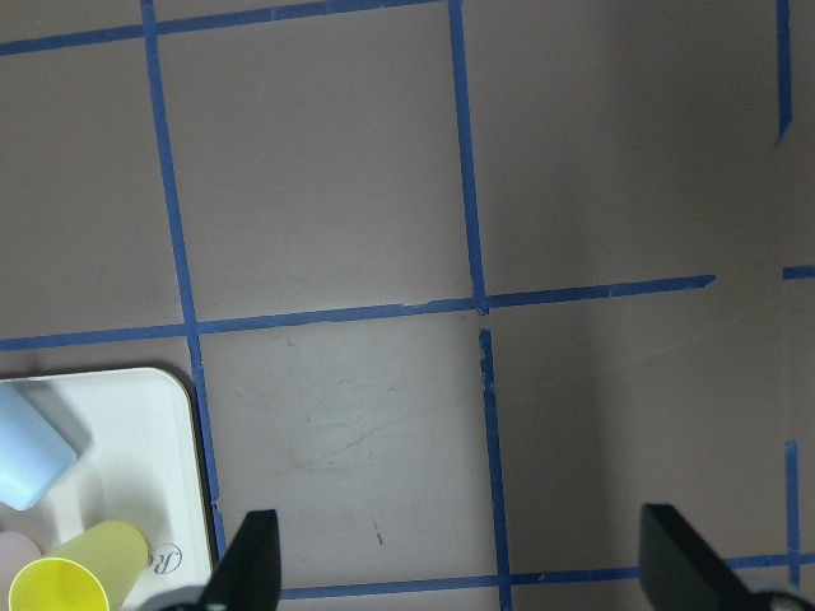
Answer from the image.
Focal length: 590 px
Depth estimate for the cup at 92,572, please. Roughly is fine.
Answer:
43 cm
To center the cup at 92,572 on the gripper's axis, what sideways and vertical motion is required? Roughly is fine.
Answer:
Left: 25 cm, down: 17 cm
